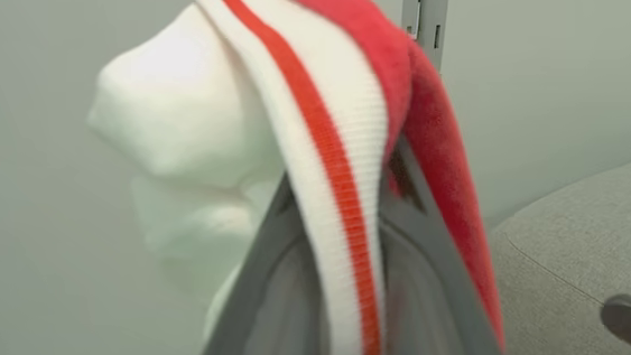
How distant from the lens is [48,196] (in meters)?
0.57

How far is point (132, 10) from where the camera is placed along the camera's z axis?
536 millimetres

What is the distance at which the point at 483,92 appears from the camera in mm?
857

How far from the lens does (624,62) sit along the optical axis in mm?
1025

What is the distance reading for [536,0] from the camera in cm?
83.6

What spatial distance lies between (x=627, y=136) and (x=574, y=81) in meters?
0.27

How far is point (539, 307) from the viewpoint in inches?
21.02

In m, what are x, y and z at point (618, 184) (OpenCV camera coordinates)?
(0.360, 0.008, 0.640)

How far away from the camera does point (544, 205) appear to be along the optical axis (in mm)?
626

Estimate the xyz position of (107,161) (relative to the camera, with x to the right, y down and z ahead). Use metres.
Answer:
(-0.219, -0.018, 0.589)

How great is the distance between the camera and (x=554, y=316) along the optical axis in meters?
0.52

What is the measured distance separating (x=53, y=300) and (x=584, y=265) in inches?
21.72

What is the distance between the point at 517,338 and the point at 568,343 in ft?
0.17

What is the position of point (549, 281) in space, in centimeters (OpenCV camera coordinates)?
(22.6, 9.9, 53.4)

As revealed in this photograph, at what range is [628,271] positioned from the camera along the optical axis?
0.51 m

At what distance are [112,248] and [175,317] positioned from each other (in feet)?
0.45
